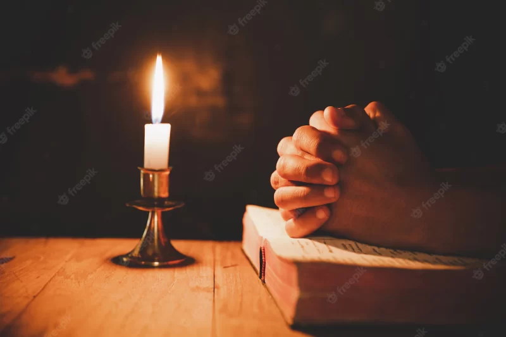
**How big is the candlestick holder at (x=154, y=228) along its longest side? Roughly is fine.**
7 centimetres

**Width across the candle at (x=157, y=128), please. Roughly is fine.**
2 centimetres

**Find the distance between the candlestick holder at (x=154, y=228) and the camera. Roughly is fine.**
54 centimetres

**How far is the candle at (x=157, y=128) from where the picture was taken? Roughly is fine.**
53 centimetres

